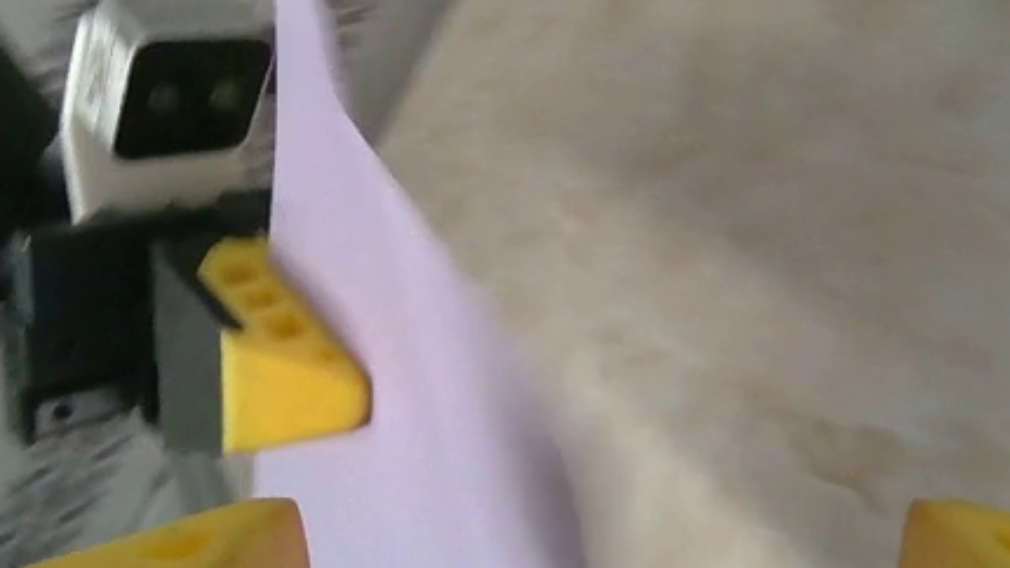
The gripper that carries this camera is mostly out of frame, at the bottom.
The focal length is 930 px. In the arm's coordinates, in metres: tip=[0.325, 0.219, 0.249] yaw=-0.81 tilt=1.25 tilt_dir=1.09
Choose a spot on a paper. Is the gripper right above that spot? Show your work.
Paper: at (414, 449)
Going straight down, the gripper lands: below the picture
Offset right in the picture: about -0.117 m
Offset up in the picture: about 0.061 m
Picture right, in the arm's axes = (cos(yaw), sin(yaw)) = (cos(-0.81), sin(-0.81)) = (0.689, -0.724)
Picture up, in the arm's axes = (-sin(yaw), cos(yaw)) = (0.724, 0.689)
Move = offset right * picture right + offset up * picture up = -0.117 * (0.689, -0.724) + 0.061 * (0.724, 0.689) = (-0.036, 0.127) m
Goal = tip + move = (0.325, 0.219) + (-0.036, 0.127) = (0.289, 0.346) m
Length of the move = sqrt((-0.036)^2 + 0.127^2) = 0.132 m
Lined up (within 0.02 m)? 0.132 >= 0.02, so no
